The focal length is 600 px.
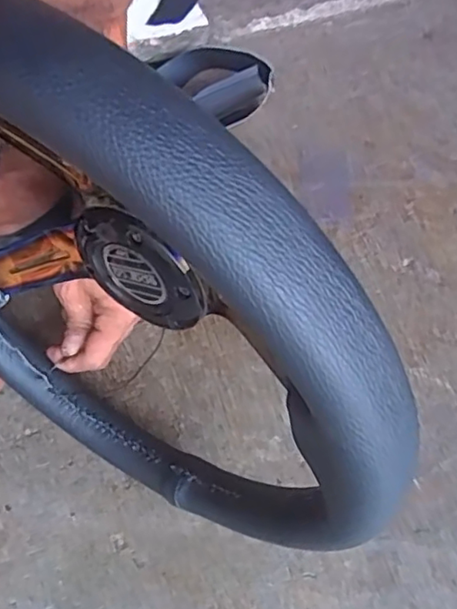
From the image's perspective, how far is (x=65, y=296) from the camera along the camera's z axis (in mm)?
432

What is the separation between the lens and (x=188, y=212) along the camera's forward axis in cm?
16.0

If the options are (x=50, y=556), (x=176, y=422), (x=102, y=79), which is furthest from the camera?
(x=176, y=422)

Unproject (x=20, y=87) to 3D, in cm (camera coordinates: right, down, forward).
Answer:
(-5.6, -5.7, 16.1)

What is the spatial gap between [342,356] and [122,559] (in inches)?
11.89

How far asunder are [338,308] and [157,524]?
30.7 cm

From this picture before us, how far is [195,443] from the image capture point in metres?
0.46

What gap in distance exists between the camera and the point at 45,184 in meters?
0.52

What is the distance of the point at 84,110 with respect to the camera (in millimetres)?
157

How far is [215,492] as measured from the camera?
1.248 feet

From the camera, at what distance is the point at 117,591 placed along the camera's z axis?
1.291 feet

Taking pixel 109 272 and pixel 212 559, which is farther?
pixel 212 559

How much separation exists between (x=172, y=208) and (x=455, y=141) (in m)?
0.57

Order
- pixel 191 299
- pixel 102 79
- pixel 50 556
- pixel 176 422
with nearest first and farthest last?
pixel 102 79, pixel 191 299, pixel 50 556, pixel 176 422

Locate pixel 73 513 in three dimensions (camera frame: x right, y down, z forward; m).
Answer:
(-0.115, 0.155, 0.419)

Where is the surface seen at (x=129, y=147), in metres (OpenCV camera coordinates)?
(-0.026, -0.040, 0.157)

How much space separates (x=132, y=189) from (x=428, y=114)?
586 mm

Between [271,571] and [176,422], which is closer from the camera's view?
[271,571]

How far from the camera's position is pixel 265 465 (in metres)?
0.45

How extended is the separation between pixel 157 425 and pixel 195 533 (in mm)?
89

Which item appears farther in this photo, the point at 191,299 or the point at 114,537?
the point at 114,537

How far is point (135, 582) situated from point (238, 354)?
0.20 metres

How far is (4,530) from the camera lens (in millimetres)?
408
